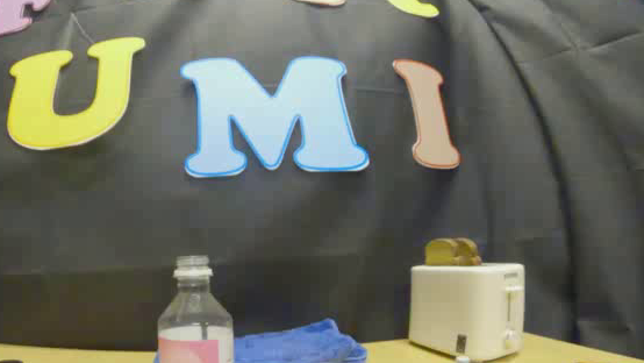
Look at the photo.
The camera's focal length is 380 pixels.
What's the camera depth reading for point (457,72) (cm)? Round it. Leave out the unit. 99
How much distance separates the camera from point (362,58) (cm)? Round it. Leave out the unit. 89
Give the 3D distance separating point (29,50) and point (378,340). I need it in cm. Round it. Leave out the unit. 116
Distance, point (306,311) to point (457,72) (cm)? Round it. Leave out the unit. 83
